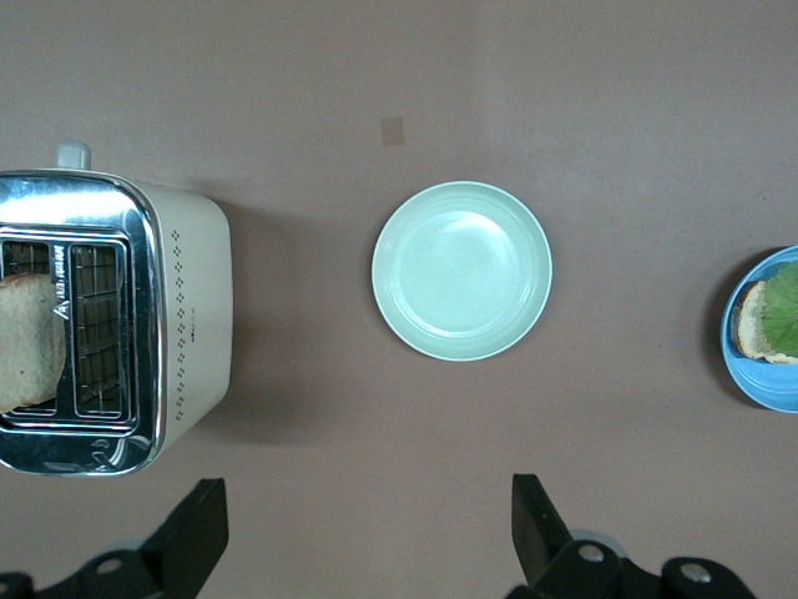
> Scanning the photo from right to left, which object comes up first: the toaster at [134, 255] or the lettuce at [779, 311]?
the lettuce
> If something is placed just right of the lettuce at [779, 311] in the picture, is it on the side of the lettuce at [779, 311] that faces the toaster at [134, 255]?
no
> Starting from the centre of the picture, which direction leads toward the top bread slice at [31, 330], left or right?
left
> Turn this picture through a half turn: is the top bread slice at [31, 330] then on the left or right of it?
right
